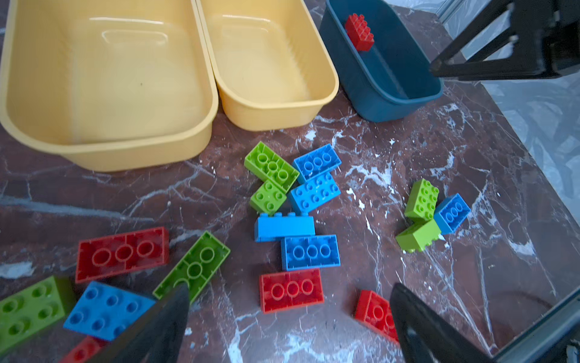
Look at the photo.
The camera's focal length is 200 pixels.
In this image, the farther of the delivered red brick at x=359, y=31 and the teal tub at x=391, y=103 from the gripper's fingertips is the delivered red brick.
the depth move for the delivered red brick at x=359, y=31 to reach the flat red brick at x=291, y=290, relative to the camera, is closer
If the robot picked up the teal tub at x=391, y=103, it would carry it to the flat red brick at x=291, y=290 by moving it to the left in the frame.
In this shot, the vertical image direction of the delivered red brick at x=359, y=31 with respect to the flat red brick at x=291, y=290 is up.
